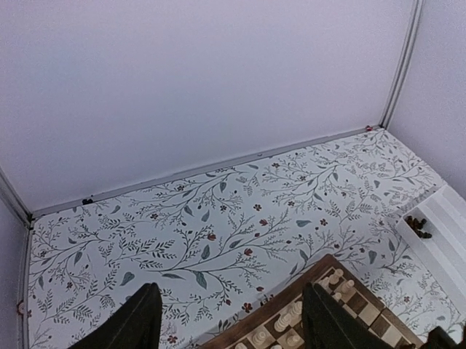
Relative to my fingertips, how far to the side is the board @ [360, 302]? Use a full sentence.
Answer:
Relative to the jaws, the side-to-side position of the board @ [360, 302] is 20.7 cm right.
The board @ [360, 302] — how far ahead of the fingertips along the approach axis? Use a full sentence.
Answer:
Looking down the gripper's axis, the fingertips are behind the board @ [360, 302] by 14.1 cm.
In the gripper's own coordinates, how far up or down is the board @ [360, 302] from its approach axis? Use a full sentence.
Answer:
Measured in the wrist cam image, the board @ [360, 302]'s vertical distance from the end effector's aim line is 24.4 cm down.
